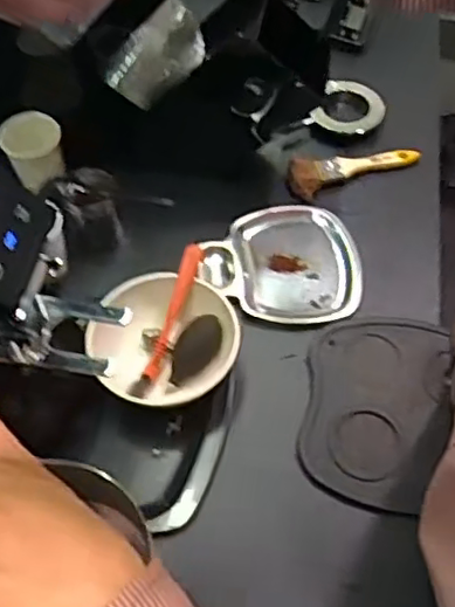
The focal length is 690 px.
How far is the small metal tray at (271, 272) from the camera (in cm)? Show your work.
Endpoints: (199, 267), (362, 267)
True size ≈ 18.7 cm
Size in pixels = 362 - 199 = 163 px
Depth = focal length * true size / size in pixels = 690 * 18.7 / 163 = 79.2 cm
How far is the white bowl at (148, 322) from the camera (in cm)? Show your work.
Endpoints: (84, 339), (241, 339)
True size ≈ 15.8 cm
Size in pixels = 241 - 84 = 157 px
Depth = focal length * true size / size in pixels = 690 * 15.8 / 157 = 69.4 cm
